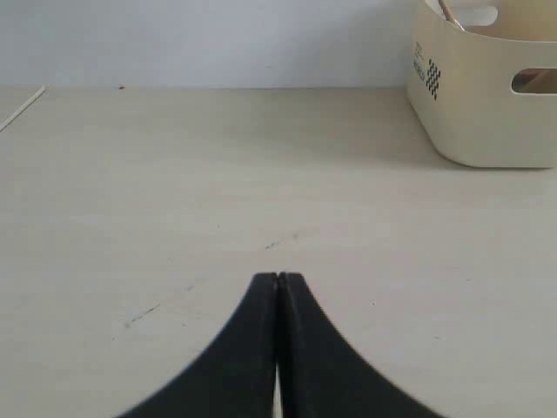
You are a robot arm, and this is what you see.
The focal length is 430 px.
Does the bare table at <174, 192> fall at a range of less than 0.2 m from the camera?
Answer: no
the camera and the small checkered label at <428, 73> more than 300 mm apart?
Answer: yes
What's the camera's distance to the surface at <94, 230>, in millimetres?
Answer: 399 mm
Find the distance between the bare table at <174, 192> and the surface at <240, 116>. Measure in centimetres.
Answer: 18.5 cm
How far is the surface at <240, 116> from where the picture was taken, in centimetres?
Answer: 58.7 cm
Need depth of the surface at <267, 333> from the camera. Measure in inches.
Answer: 3.3 in
